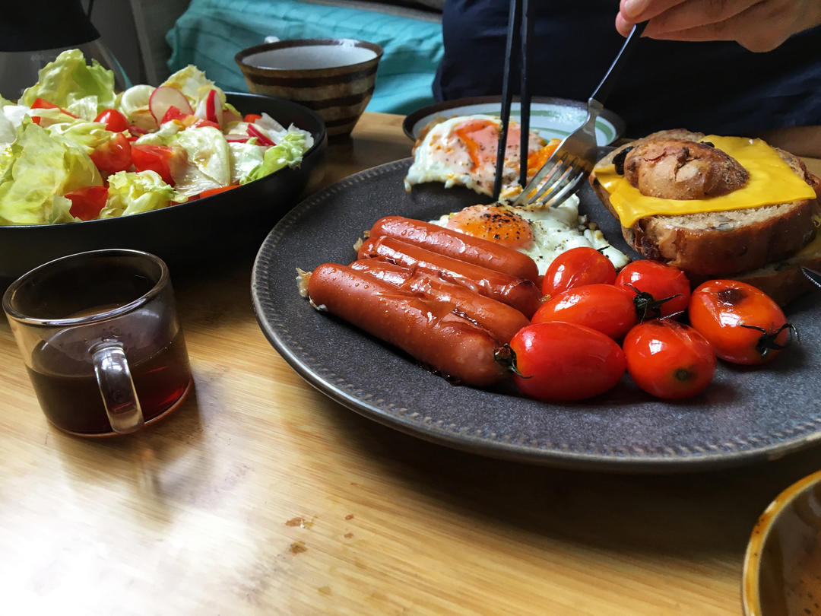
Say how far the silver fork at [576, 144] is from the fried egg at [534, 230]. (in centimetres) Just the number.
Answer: 6
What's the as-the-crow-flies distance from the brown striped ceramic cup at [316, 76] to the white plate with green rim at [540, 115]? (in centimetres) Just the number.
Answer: 16
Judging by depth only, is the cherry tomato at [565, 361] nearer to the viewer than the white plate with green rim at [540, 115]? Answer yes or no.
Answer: yes
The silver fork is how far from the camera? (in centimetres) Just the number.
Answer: 49
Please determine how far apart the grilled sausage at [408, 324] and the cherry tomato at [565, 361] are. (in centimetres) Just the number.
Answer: 7
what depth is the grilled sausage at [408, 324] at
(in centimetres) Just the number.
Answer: 37
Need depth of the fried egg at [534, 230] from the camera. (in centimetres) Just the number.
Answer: 48
